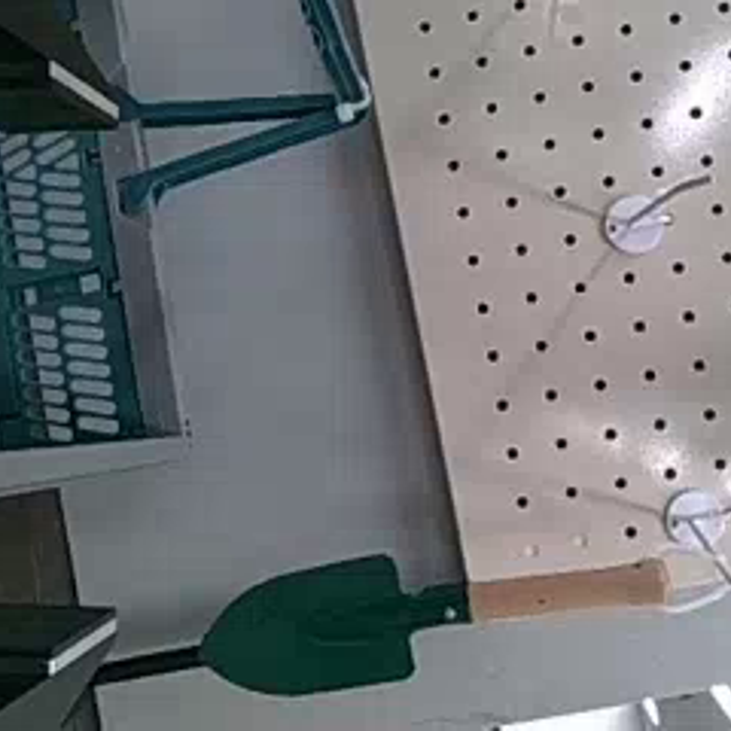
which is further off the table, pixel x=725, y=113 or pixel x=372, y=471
pixel x=725, y=113

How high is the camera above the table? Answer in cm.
41.9

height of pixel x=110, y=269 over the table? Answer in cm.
12.4

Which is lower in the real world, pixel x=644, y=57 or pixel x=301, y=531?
pixel x=301, y=531

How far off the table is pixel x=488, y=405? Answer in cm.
3.0

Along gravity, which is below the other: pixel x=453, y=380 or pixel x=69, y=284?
pixel x=453, y=380

